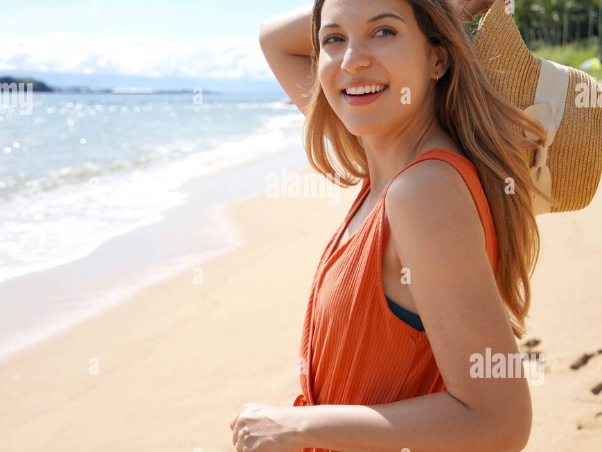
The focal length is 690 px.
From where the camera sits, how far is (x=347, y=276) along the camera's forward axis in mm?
1472

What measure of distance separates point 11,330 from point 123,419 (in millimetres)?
1972

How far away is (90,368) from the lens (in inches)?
200

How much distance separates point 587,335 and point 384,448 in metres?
3.79

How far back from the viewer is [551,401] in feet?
12.8

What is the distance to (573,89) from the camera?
1609 mm

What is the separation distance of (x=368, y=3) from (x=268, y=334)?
415 cm

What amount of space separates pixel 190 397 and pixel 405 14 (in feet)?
11.7

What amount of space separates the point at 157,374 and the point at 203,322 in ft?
3.11

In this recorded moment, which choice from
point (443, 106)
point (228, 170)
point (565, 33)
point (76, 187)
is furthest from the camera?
point (565, 33)

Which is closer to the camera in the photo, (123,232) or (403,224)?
(403,224)

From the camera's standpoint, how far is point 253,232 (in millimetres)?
9261

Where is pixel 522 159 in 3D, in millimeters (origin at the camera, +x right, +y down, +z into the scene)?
(481, -144, 1489)

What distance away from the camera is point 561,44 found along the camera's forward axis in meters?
63.1

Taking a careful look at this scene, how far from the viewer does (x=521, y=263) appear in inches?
60.5

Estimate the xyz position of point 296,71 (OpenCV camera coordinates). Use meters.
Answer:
(-0.02, -0.50, 2.20)

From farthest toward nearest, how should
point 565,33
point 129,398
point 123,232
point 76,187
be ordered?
point 565,33
point 76,187
point 123,232
point 129,398

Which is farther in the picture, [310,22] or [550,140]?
[310,22]

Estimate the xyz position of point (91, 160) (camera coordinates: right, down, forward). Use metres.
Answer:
(-5.57, -1.74, 18.29)

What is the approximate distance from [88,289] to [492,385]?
238 inches

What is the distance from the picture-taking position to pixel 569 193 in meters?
1.65

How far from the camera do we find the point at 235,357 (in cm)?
506

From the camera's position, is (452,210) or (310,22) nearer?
(452,210)
